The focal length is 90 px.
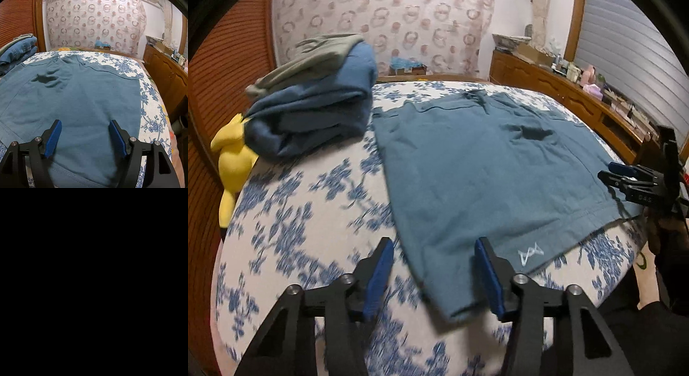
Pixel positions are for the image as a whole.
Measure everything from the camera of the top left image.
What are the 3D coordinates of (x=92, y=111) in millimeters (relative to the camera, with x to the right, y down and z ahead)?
(-2, 27, 137)

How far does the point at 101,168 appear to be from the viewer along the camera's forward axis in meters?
0.08

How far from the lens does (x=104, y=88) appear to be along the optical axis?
7.19 inches

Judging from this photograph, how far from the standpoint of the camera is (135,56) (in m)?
1.95

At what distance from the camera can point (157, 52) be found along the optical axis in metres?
1.31

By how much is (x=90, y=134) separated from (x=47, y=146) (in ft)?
0.20

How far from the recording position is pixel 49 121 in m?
0.12

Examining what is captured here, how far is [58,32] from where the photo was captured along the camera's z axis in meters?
1.78

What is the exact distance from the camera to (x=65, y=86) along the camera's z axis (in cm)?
18.0

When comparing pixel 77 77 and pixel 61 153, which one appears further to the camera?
pixel 77 77

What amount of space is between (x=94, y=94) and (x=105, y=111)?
0.04 metres

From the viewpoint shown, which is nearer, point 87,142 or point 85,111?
point 87,142

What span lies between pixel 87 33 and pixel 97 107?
2187 mm

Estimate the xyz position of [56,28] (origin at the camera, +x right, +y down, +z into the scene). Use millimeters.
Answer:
(-878, -1695, 1695)

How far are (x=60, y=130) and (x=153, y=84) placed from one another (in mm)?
874

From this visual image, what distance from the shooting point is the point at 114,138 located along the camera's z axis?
0.09 meters

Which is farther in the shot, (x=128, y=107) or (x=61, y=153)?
(x=128, y=107)
